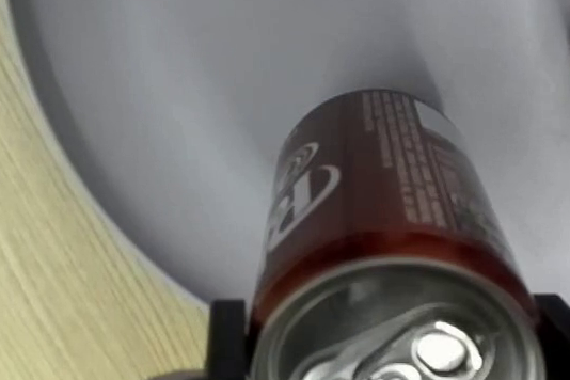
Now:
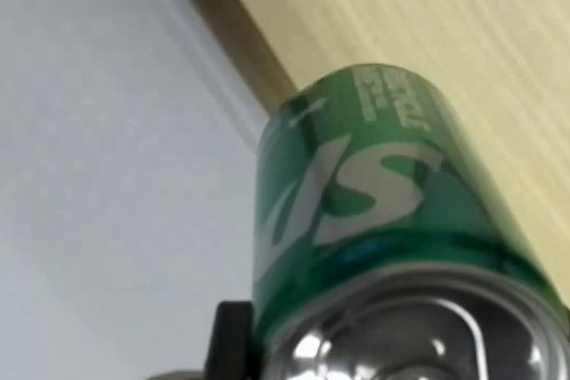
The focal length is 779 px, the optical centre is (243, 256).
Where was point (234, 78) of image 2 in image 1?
out of view
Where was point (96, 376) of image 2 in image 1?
out of view
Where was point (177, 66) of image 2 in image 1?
out of view
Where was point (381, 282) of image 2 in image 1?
moved
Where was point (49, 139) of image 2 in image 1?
out of view
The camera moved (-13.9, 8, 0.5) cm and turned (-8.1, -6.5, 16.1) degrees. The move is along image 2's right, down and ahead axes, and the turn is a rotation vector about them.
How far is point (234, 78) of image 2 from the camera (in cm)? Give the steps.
Same point in image 1: out of view, so can't triangulate
Depth by eye ≈ 30.2 cm
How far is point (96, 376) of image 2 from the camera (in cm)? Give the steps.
Same point in image 1: out of view, so can't triangulate
Depth by eye ≈ 42.0 cm
